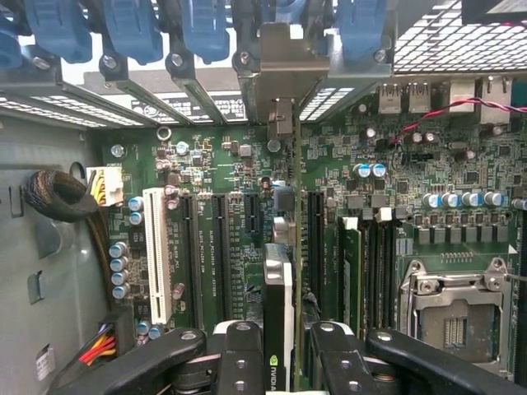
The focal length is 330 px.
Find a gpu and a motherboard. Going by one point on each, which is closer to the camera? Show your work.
Gpu: at (278, 304), depth ≈ 12.5 cm
Motherboard: at (215, 164), depth ≈ 20.8 cm
Depths: 12.5 < 20.8
Closer to the camera: gpu
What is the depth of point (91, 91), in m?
0.114
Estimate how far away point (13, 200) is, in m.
0.142
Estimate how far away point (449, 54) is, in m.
0.142
